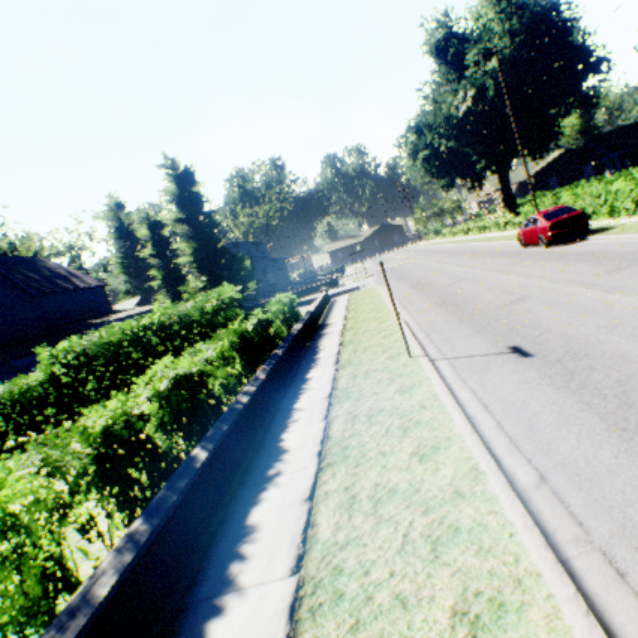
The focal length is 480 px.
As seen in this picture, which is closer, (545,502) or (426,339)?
(545,502)

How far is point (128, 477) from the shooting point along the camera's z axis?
5.61 metres

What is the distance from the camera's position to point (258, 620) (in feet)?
12.9

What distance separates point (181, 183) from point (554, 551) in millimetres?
44621

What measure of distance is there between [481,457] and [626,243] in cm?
1479

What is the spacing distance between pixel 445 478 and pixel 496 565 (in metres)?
1.49

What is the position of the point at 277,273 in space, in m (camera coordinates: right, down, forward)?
(-5.71, -6.40, 67.80)

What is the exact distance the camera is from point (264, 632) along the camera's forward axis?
148 inches

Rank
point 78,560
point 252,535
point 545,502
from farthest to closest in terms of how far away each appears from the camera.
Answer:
point 78,560 → point 252,535 → point 545,502

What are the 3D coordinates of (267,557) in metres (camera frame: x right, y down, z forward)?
(-0.51, 2.40, 4.78)

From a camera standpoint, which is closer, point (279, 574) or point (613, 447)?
point (279, 574)

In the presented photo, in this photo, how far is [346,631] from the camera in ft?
11.4

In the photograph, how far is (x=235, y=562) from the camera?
4896 mm

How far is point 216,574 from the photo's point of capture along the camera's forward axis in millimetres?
4801

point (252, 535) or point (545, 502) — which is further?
point (252, 535)

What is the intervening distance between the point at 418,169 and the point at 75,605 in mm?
55494

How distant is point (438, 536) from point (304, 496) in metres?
2.04

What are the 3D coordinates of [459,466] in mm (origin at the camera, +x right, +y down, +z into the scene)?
(1560, 1639, 5260)

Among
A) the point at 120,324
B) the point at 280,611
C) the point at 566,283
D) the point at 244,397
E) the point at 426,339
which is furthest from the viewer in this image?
the point at 120,324

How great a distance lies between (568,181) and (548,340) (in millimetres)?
68559

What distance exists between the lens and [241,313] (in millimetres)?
16232

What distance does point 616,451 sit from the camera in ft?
15.6

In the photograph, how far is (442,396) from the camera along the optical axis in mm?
7564
